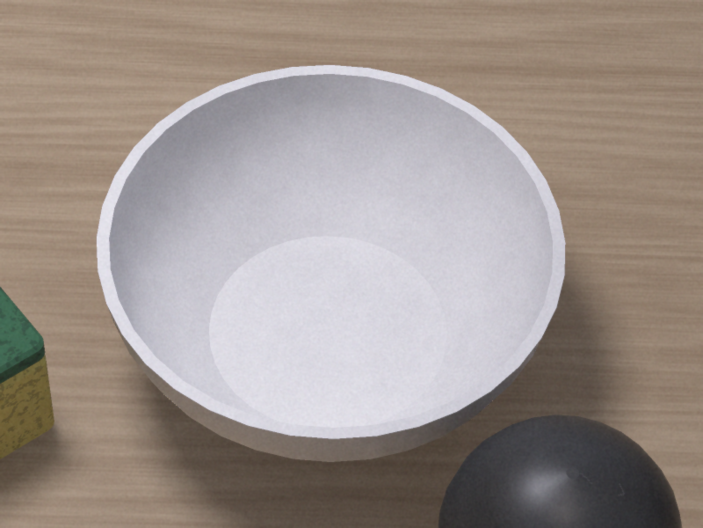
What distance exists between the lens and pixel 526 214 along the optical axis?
22.29 inches

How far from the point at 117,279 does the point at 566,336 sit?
119 mm

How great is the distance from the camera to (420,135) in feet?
1.920

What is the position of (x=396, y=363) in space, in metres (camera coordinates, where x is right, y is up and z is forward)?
(0.011, -0.025, 0.572)

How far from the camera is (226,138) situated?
58.2 cm

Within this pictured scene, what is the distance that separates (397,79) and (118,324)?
0.102 metres

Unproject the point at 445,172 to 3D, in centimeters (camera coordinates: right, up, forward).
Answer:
(2.4, 2.3, 58.6)

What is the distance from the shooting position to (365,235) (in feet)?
1.951

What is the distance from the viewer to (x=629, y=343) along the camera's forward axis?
0.583 metres

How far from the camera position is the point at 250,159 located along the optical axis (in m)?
0.588

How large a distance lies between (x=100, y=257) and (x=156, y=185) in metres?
0.036

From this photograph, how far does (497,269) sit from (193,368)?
0.266ft

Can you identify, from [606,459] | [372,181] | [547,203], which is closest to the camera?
[606,459]

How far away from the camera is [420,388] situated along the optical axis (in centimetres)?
56.7

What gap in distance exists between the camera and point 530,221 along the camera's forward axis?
0.564 m

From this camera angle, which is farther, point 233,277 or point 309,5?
point 309,5
